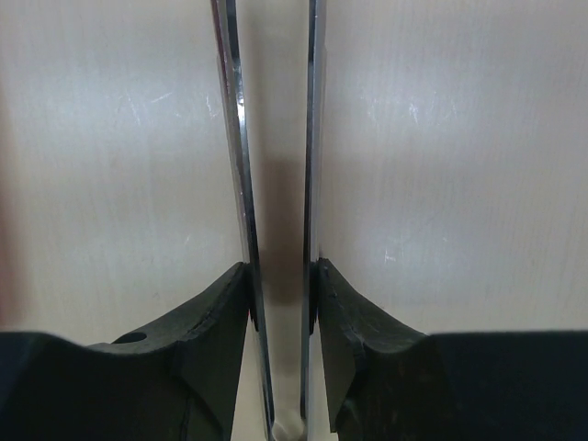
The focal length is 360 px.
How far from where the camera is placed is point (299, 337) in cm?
16.2

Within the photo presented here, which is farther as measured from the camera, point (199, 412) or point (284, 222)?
point (284, 222)

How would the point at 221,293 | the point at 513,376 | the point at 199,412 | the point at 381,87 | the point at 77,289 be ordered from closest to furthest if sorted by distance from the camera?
the point at 513,376 < the point at 199,412 < the point at 221,293 < the point at 381,87 < the point at 77,289

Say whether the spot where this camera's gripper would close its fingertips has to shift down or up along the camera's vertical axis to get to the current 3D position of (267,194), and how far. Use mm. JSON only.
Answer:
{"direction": "up", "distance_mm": 31}

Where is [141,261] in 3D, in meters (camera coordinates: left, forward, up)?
(0.065, 0.153, -0.016)

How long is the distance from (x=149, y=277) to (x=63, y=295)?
40mm

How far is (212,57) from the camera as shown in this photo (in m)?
0.13

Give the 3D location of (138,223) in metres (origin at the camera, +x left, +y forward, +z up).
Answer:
(0.064, 0.148, 0.000)

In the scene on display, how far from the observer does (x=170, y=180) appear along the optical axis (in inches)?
5.59

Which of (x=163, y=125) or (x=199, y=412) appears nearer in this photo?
(x=199, y=412)

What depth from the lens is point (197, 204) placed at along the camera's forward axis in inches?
5.71

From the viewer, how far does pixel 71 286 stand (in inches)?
6.18

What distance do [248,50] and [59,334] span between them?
150 mm

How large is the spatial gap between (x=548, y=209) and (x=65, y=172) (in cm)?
19.3

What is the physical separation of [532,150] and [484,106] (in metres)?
0.03

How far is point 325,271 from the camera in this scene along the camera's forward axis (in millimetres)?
127

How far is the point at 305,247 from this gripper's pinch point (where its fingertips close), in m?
0.01

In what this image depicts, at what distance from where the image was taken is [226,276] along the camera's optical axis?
0.12m

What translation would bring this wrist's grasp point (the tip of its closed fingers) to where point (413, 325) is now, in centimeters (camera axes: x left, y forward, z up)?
(-5.8, 1.3, -2.7)

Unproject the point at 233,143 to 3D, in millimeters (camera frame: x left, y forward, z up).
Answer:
(23, 137, 30)

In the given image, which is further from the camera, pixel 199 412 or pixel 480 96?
pixel 480 96

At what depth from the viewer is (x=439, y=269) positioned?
15.3cm

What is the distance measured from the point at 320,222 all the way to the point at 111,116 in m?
0.09

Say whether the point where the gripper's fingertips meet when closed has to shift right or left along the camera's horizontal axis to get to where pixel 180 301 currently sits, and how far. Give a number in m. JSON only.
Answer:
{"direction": "left", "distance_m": 0.045}

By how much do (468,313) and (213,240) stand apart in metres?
0.12

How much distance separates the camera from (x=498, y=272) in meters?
0.15

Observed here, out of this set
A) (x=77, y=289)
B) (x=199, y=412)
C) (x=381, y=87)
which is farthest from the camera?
(x=77, y=289)
